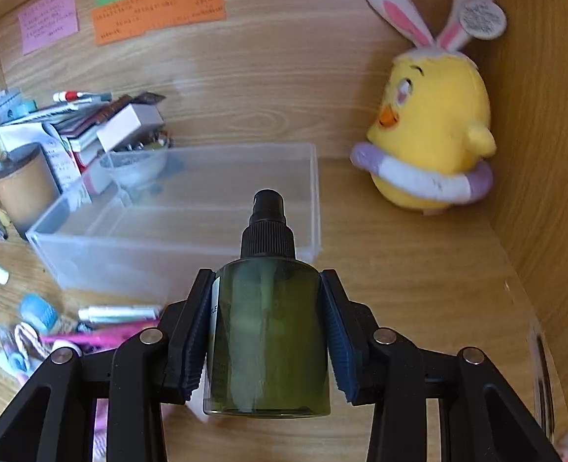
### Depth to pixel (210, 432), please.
approximately 16.3 centimetres

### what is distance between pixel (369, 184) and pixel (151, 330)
approximately 34.2 centimetres

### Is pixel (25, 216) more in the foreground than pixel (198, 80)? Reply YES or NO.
YES

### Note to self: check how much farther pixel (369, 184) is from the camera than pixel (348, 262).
approximately 9.7 centimetres

